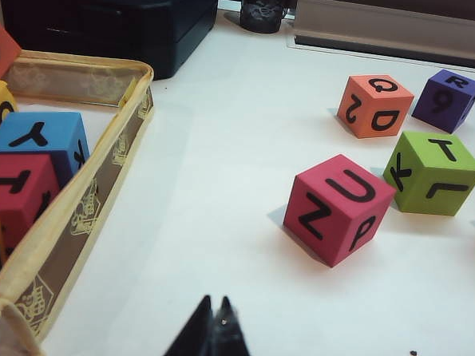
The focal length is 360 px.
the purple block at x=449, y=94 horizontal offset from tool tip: right: 9.1 inches
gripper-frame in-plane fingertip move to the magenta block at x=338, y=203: right: 2.5 inches / down: 2.2 inches
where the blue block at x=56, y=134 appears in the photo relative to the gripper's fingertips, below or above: above
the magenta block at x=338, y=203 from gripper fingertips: 6.0 inches
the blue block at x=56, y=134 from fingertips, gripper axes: left: 5.0 inches / down: 1.0 inches / forward: 6.5 inches
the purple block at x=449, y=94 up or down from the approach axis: down
